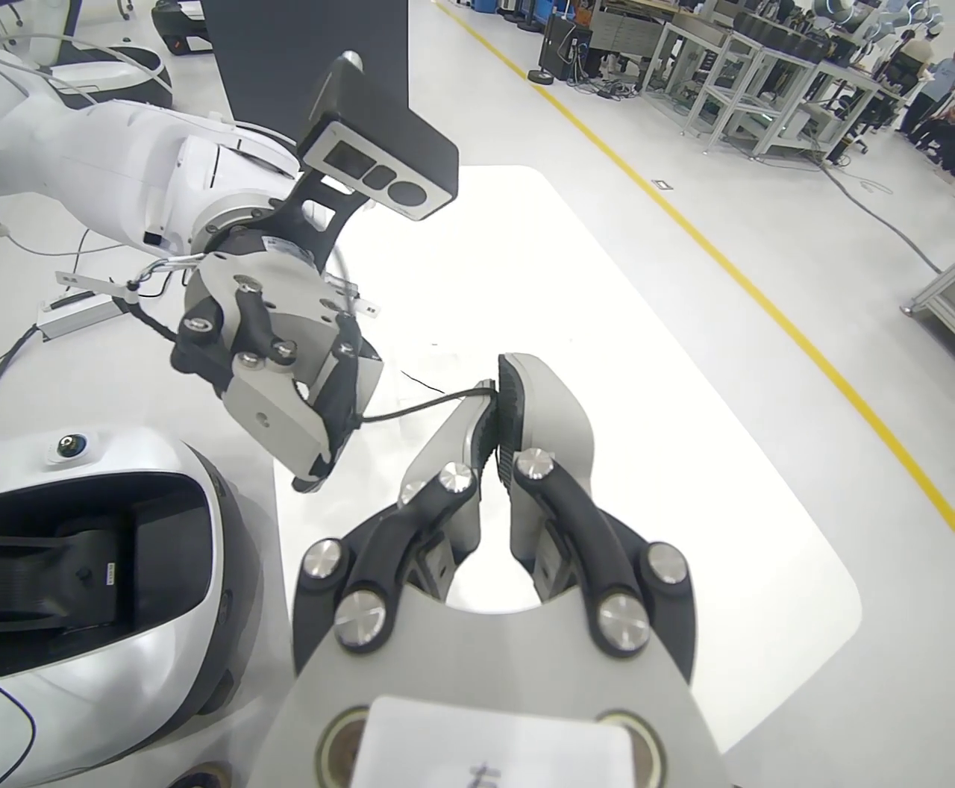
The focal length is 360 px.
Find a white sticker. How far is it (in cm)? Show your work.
Position in the image: (273, 245)
Edges: (262, 240), (313, 257)
Size in pixels = √((313 − 262)² + (257 − 240)²) = 54 px
True size ≈ 2.9 cm
Depth = focal length × true size / size in pixels = 360 × 2.9 / 54 = 19.3 cm
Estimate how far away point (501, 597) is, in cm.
33.8
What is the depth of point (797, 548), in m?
0.411
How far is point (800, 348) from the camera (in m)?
1.785
